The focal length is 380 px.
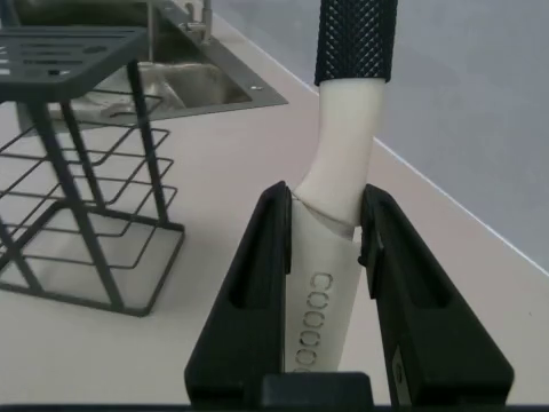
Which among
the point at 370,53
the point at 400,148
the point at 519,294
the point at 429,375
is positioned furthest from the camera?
the point at 400,148

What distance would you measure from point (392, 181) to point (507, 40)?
0.703 ft

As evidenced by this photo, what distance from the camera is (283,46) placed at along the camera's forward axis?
0.742 metres

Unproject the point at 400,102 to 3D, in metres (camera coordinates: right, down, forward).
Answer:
(0.183, -0.150, 0.530)

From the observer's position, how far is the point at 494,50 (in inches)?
15.20

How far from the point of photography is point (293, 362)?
13.6 centimetres

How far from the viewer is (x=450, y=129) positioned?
1.523 ft

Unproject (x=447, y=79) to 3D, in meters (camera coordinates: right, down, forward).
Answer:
(0.215, -0.157, 0.449)

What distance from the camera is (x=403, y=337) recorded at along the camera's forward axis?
0.074m

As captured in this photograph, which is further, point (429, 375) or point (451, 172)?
point (451, 172)

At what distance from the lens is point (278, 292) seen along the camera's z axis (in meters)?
0.081

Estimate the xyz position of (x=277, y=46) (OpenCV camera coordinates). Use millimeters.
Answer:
(6, -324, 757)

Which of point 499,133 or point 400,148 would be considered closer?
point 499,133

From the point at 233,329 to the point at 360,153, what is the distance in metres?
0.061

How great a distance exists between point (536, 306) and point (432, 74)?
29.8cm

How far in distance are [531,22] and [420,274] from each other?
0.389 meters

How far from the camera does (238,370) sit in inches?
2.56

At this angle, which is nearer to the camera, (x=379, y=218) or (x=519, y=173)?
(x=379, y=218)

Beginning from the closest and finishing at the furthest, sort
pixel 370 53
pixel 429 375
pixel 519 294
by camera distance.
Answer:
pixel 429 375
pixel 370 53
pixel 519 294

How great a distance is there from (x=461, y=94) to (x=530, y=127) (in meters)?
0.093

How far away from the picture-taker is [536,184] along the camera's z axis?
1.251ft

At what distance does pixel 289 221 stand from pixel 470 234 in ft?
1.340

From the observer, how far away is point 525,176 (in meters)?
0.391
